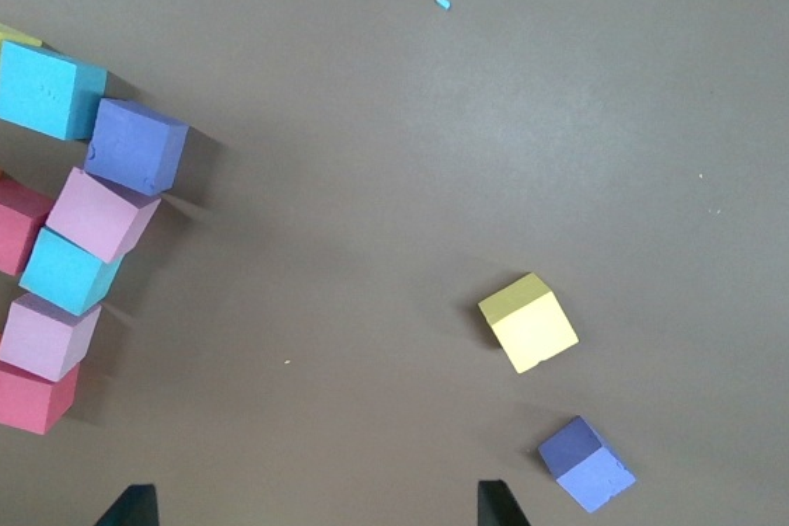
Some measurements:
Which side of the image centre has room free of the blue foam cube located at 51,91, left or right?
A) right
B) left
A) right
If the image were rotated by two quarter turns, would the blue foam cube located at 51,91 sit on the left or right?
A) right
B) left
A) right
